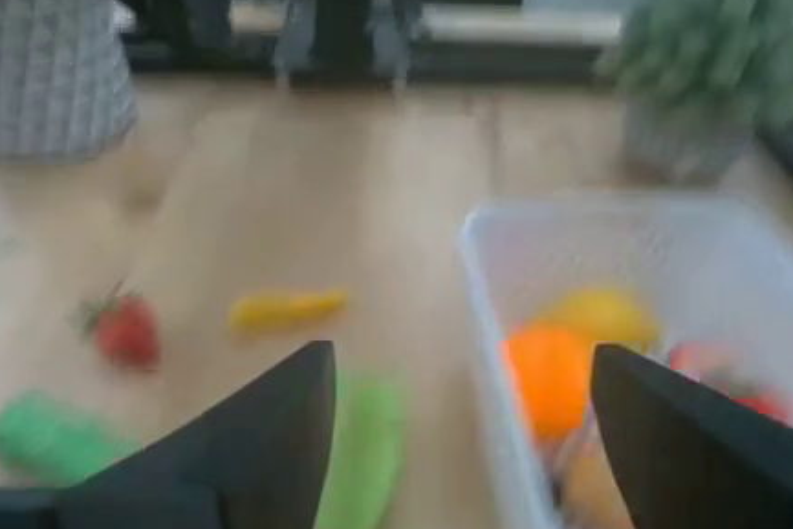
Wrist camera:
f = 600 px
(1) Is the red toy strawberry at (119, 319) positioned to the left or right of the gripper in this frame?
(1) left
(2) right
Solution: (1) left
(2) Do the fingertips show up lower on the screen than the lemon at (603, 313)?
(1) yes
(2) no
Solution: (1) yes
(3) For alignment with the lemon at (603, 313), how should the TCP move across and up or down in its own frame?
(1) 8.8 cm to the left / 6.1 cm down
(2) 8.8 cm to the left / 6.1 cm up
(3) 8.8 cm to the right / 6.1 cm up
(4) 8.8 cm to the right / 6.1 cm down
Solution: (4) 8.8 cm to the right / 6.1 cm down
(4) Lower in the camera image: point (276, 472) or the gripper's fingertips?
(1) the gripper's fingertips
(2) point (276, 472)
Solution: (2) point (276, 472)
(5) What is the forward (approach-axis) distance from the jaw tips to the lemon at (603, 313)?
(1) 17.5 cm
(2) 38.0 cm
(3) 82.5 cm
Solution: (1) 17.5 cm
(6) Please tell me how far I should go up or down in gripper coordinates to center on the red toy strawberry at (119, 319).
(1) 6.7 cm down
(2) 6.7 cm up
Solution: (1) 6.7 cm down
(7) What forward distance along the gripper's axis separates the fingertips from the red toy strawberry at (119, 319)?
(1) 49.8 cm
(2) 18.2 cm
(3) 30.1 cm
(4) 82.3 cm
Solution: (2) 18.2 cm
